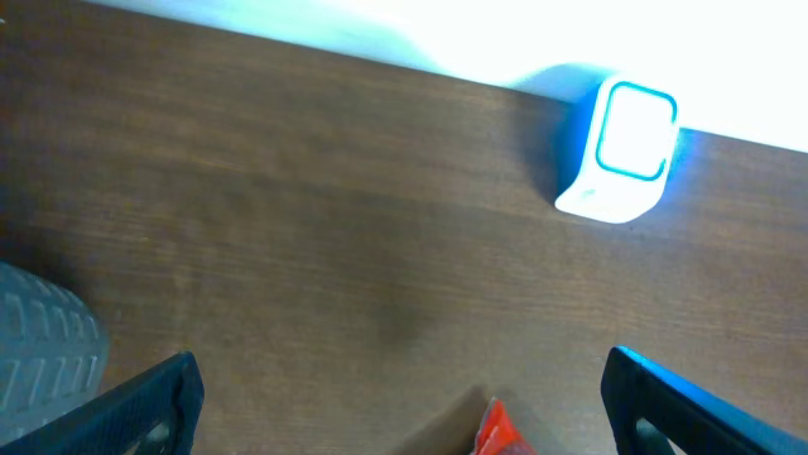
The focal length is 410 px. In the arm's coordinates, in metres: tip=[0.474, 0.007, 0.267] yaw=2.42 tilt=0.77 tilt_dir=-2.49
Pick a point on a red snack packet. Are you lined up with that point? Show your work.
Red snack packet: pixel (495, 424)
Spot straight below the gripper: (343, 360)
Error right in the picture ~ 0.133 m
Error up in the picture ~ -0.053 m
Picture right, in the arm's axes = (cos(yaw), sin(yaw)) = (cos(2.42), sin(2.42)) = (-0.751, 0.661)
Picture up, in the arm's axes = (-sin(yaw), cos(yaw)) = (-0.661, -0.751)
Move = error right * picture right + error up * picture up = 0.133 * (-0.751, 0.661) + (-0.053) * (-0.661, -0.751) = (-0.065, 0.128) m
New position = tip + move = (0.474, 0.007) + (-0.065, 0.128) = (0.409, 0.135) m
Length of the move = sqrt((-0.065)**2 + 0.128**2) = 0.144 m
Lined up (within 0.02 m)? 0.144 >= 0.02, so no
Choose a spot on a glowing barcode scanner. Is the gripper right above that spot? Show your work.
Glowing barcode scanner: pixel (621, 133)
Spot straight below the gripper: (343, 360)
Error right in the picture ~ 0.245 m
Error up in the picture ~ 0.204 m
Picture right, in the arm's axes = (cos(yaw), sin(yaw)) = (cos(2.42), sin(2.42)) = (-0.751, 0.661)
Picture up, in the arm's axes = (-sin(yaw), cos(yaw)) = (-0.661, -0.751)
Move = error right * picture right + error up * picture up = 0.245 * (-0.751, 0.661) + 0.204 * (-0.661, -0.751) = (-0.319, 0.009) m
New position = tip + move = (0.474, 0.007) + (-0.319, 0.009) = (0.155, 0.016) m
Length of the move = sqrt((-0.319)**2 + 0.009**2) = 0.319 m
Lined up (within 0.02 m)? 0.319 >= 0.02, so no
